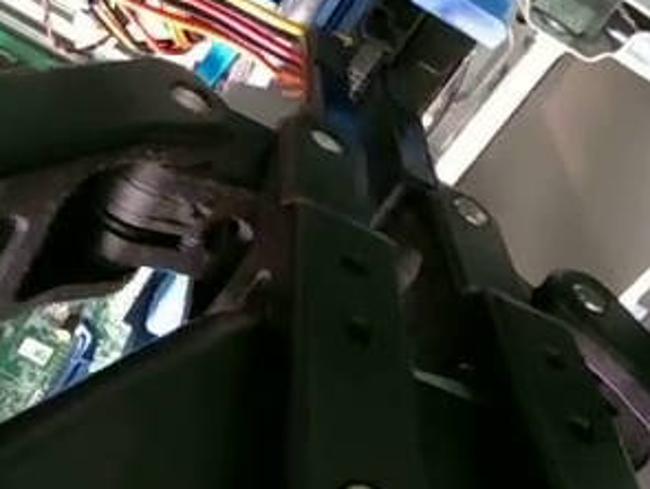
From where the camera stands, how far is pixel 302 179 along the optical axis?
4.20 inches

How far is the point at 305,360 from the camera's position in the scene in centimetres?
7.8

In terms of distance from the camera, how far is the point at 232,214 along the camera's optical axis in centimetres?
11.2

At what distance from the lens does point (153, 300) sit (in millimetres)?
190

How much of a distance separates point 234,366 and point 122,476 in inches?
0.71

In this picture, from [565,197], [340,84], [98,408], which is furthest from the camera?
[565,197]

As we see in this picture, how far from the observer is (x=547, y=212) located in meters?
0.257

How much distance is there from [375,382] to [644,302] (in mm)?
101

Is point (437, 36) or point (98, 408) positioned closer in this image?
point (98, 408)

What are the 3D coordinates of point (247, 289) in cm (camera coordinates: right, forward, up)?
(-0.9, 10.2, -0.5)

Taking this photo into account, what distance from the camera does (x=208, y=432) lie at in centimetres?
7.6

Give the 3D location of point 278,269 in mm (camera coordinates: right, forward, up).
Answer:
(-5, 94, -3)

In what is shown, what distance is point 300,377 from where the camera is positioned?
0.076 metres

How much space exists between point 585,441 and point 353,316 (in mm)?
26

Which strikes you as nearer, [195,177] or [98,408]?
[98,408]

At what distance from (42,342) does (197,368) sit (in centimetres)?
32.2

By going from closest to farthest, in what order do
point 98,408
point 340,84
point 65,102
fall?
point 98,408
point 65,102
point 340,84

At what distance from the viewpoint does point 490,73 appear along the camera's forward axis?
158 millimetres

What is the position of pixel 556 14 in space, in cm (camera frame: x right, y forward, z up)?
(4.0, 14.9, 4.0)

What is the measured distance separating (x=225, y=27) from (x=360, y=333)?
8.2cm

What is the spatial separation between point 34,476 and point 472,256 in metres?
0.068

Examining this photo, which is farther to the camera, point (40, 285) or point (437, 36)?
point (437, 36)

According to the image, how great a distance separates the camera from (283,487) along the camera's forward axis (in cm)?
6.8
